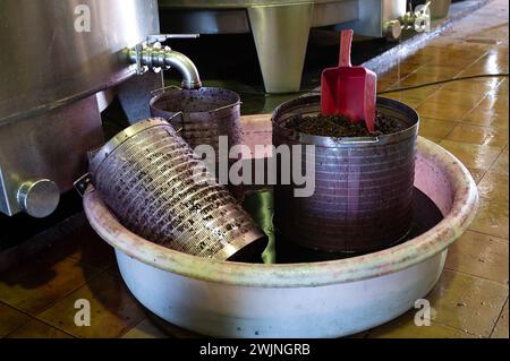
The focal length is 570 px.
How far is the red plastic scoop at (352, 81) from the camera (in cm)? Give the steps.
Edges: (350, 29), (350, 119)
True size ≈ 16.6 cm
Size in the image = 119 − 29 = 90 px
Depth = focal length × true size ÷ size in the image = 570 × 16.6 ÷ 90 = 105.1 cm
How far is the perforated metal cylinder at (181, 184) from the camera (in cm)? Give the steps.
Edges: (118, 133), (227, 259)
True size ≈ 26.8 cm
Size in the image = √((227 − 118)² + (259 − 133)²) = 167 px
Depth = focal length × true size ÷ size in the image = 570 × 26.8 ÷ 167 = 91.5 cm
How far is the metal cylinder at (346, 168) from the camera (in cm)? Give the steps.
Edges: (317, 94), (317, 250)
True size ≈ 26.6 cm
Size in the image = 250 − 94 = 156 px
Depth = focal length × true size ÷ size in the image = 570 × 26.6 ÷ 156 = 97.2 cm
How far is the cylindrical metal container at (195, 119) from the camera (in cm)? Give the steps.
Edges: (150, 113), (240, 113)
True size ≈ 18.2 cm
Size in the image = 240 − 150 = 90 px
Depth = focal length × true size ÷ size in the image = 570 × 18.2 ÷ 90 = 115.3 cm
